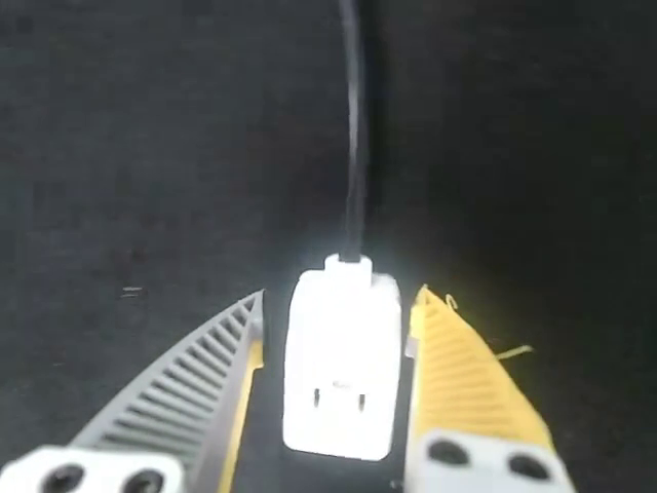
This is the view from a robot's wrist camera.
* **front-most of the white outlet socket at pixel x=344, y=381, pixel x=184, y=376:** pixel x=184, y=376
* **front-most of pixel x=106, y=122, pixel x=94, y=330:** pixel x=106, y=122
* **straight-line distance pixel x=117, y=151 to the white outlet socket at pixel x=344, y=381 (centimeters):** 8
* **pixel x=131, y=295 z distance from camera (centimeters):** 13
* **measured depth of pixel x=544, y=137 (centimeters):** 12
